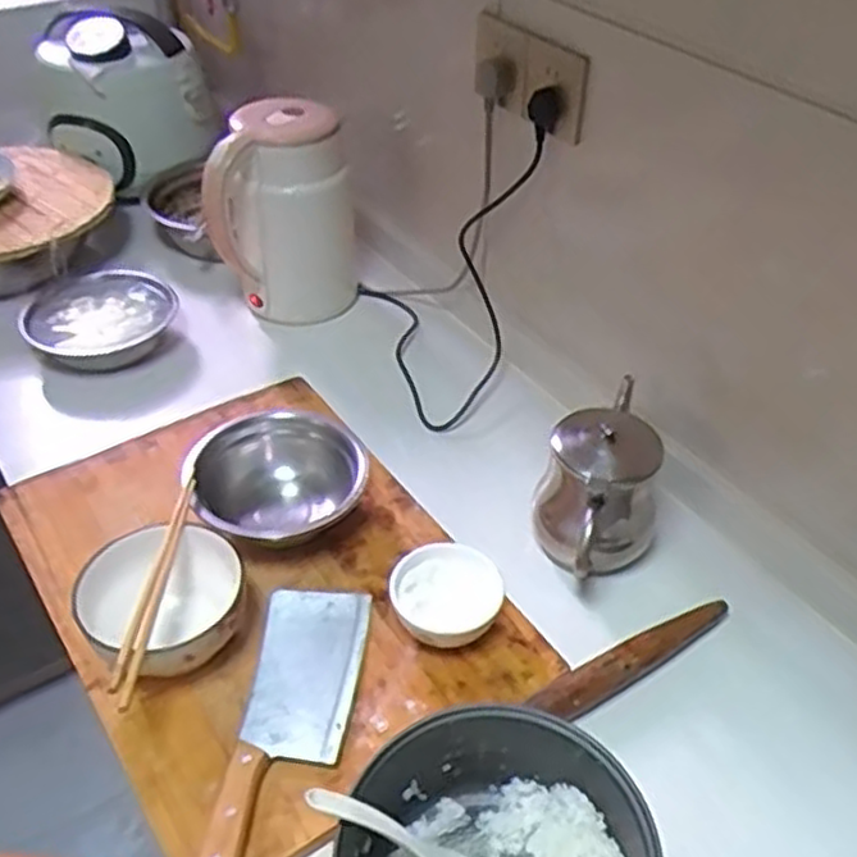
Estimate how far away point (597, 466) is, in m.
0.80
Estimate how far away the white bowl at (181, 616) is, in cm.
74.8
